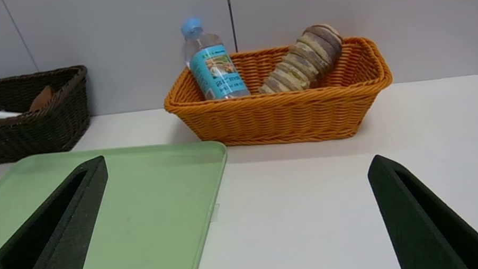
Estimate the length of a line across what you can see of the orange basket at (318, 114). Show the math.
Physical span ≈ 26.8 cm
Edge pixels: (169, 112), (391, 81)
Apparent span = √((391 - 169)² + (112 - 81)²) = 224 px
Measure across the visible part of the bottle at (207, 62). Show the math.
Physical span ≈ 6.1 cm
Edge pixels: (191, 71), (226, 52)
Apparent span = √((226 - 191)² + (71 - 52)²) = 40 px
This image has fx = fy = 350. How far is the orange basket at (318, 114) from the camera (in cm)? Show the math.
Distance = focal length × physical span / apparent span = 350 × 26.8 / 224 = 41.9 cm
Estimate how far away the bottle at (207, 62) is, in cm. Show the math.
Distance = focal length × physical span / apparent span = 350 × 6.1 / 40 = 53.4 cm
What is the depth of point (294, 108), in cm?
43.2
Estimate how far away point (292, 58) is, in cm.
51.4
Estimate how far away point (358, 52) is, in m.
0.517
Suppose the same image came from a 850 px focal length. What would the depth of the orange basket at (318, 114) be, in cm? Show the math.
Distance = focal length × physical span / apparent span = 850 × 26.8 / 224 = 101.7 cm
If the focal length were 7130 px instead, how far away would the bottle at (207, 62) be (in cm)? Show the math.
Distance = focal length × physical span / apparent span = 7130 × 6.1 / 40 = 1087.3 cm
